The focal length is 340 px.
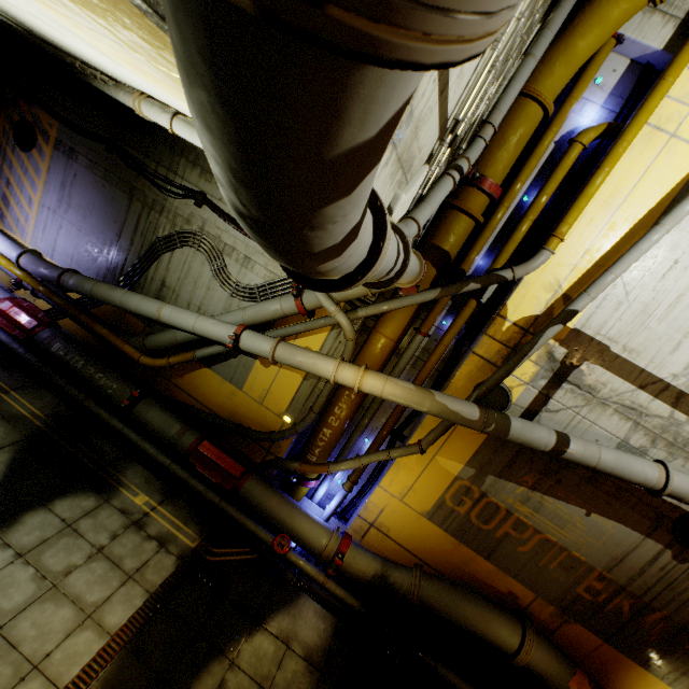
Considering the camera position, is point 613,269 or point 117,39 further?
point 613,269

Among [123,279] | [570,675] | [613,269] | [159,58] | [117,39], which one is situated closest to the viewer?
[159,58]

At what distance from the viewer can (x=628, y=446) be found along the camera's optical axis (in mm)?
6984

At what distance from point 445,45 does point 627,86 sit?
9016mm

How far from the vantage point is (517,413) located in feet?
24.5

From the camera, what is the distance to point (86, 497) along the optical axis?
6.84m

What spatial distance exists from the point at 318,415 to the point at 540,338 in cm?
514

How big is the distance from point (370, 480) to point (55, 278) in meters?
9.58

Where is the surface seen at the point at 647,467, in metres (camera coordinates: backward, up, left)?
(-5.93, -2.12, -5.22)

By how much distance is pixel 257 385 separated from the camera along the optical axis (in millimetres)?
9070

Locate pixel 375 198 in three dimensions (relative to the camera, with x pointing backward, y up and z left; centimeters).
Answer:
(-175, 74, -16)

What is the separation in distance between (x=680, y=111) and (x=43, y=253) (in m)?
15.5

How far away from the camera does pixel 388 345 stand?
7.73 metres

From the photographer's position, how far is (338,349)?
27.2ft

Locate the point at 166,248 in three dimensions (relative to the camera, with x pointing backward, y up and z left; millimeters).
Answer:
(-9055, 2532, 4683)

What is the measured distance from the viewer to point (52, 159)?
964 centimetres

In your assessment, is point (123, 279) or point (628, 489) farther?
point (123, 279)

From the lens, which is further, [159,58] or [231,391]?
[231,391]

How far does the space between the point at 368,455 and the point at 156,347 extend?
602 centimetres

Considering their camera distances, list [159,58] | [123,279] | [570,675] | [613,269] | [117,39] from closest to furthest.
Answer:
[159,58] < [117,39] < [613,269] < [570,675] < [123,279]

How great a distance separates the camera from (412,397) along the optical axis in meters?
6.76

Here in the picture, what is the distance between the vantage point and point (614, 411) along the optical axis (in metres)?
6.95

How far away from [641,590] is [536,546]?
2.15 metres
